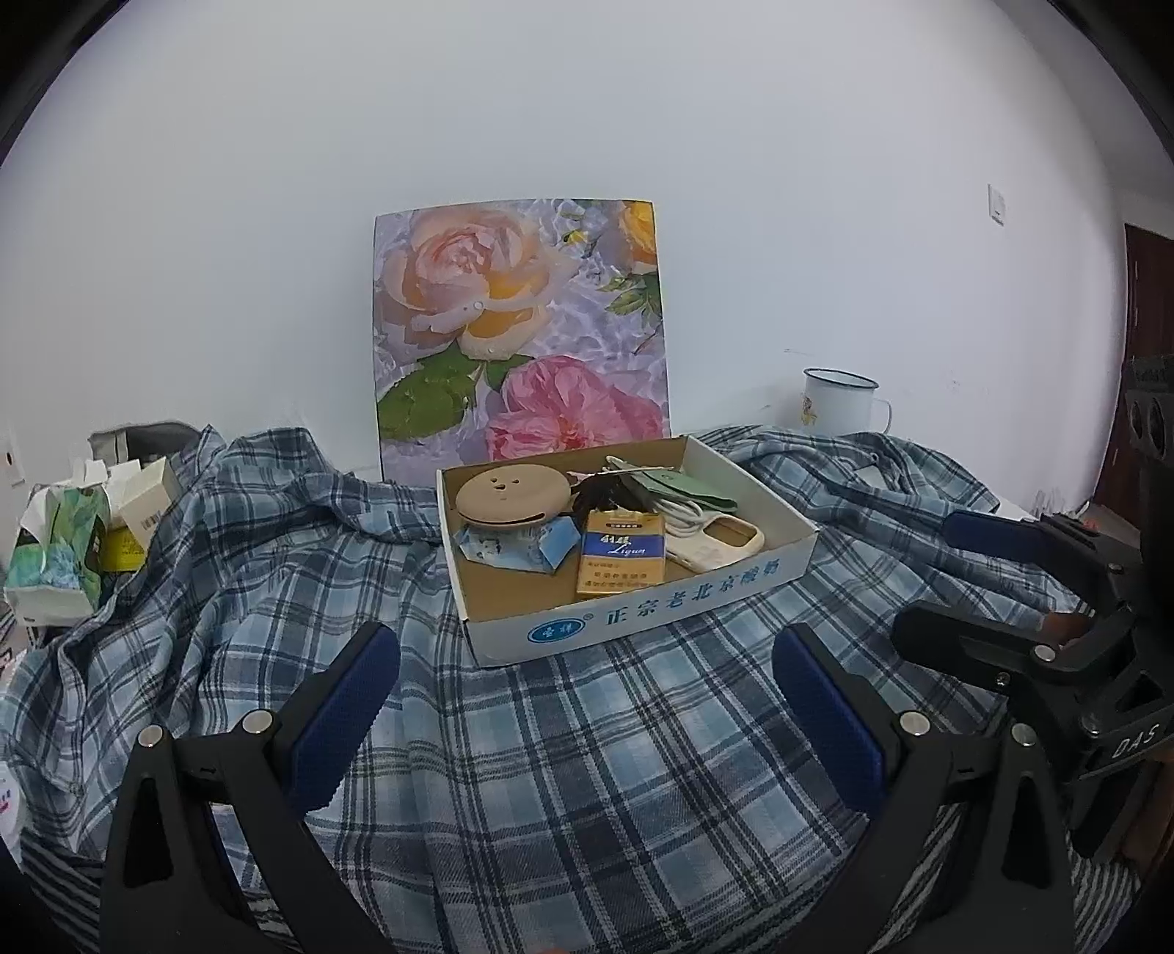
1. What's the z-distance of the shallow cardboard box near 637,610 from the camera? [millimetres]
244mm.
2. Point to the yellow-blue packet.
619,549
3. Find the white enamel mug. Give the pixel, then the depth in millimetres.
839,401, 484mm
